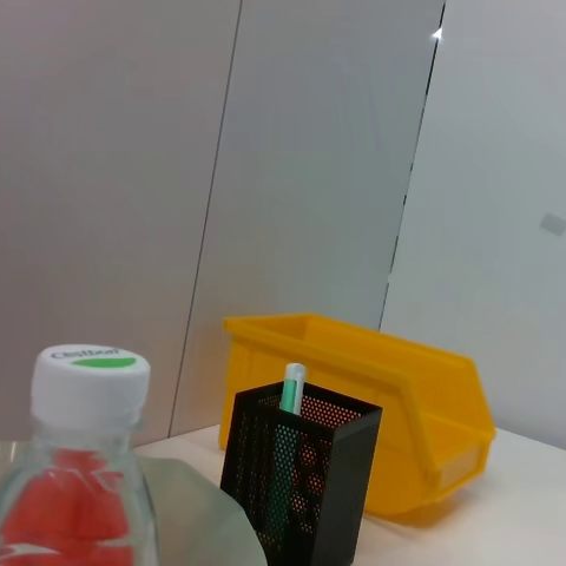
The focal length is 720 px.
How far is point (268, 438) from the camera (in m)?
0.437
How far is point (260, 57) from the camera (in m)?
0.654
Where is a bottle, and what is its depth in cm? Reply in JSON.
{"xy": [73, 504], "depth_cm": 20.7}
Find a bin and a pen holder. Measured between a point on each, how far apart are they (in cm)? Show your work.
Bin: pixel (408, 376), depth: about 54.1 cm
Pen holder: pixel (296, 468), depth: about 42.9 cm
Gap in the image plane: about 9.0 cm
Depth gap = 54.1 - 42.9 = 11.2 cm
Total distance = sqrt(gap in the image plane^2 + depth gap^2) = sqrt(9.0^2 + 11.2^2) = 14.4 cm
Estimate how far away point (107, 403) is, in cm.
20.3
